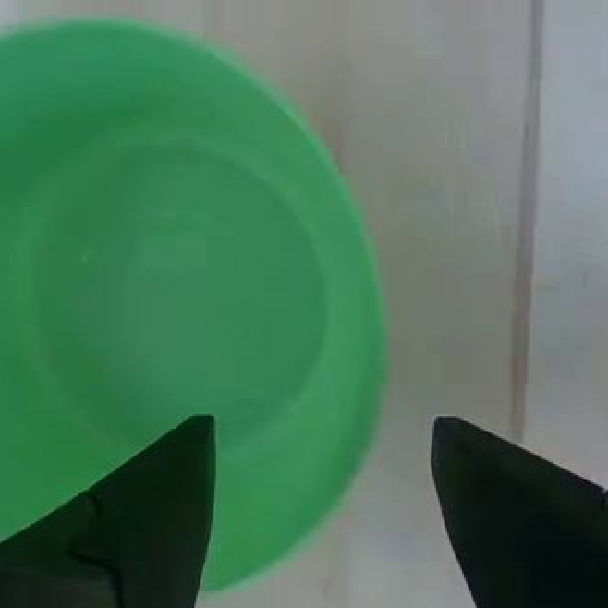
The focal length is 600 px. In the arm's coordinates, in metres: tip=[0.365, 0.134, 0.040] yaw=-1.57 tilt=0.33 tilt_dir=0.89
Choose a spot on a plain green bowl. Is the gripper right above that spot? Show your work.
Plain green bowl: pixel (109, 285)
Where the gripper would land: (350, 396)
Offset right in the picture ≈ -0.068 m
Offset up in the picture ≈ 0.024 m
Picture right, in the arm's axes = (cos(yaw), sin(yaw)) = (cos(-1.57), sin(-1.57)) = (0.001, -1.000)
Picture up, in the arm's axes = (-sin(yaw), cos(yaw)) = (1.000, 0.001)
Move = offset right × picture right + offset up × picture up = -0.068 × (0.001, -1.000) + 0.024 × (1.000, 0.001) = (0.024, 0.068) m
Target = tip + move = (0.365, 0.134) + (0.024, 0.068) = (0.389, 0.202) m
Distance to move = √(0.024² + 0.068²) = 0.072 m
Lined up (within 0.02 m)? 0.072 ≥ 0.02, so no
